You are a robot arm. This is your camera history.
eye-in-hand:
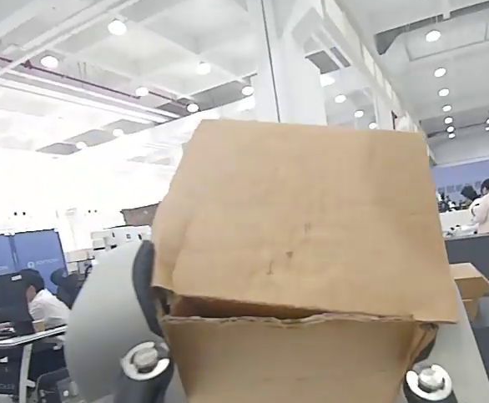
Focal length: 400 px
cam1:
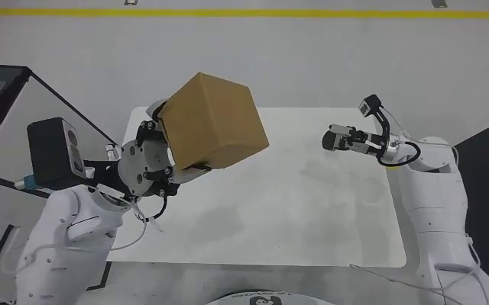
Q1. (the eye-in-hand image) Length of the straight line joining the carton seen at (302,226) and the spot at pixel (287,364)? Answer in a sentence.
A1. The distance of the carton seen at (302,226) from the spot at pixel (287,364) is about 0.038 m.

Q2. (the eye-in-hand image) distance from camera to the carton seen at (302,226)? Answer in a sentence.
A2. Judging by eye, the carton seen at (302,226) is 0.105 m from the camera.

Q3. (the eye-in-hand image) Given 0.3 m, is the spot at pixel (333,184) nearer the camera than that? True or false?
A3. true

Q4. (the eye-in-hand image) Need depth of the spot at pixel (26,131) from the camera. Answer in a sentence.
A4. The camera is separated from the spot at pixel (26,131) by 6.968 m.

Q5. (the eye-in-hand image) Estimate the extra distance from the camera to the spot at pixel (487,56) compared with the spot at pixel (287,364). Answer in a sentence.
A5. The depth of the spot at pixel (487,56) exceeds that of the spot at pixel (287,364) by 6.829 m.

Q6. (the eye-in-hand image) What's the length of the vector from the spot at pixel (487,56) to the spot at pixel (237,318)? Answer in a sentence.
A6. The straight-line distance between the spot at pixel (487,56) and the spot at pixel (237,318) is 8.406 m.

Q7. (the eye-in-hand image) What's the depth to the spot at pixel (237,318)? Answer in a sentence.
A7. The depth at the spot at pixel (237,318) is 0.096 m.

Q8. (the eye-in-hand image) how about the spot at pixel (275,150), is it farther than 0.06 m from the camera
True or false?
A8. true

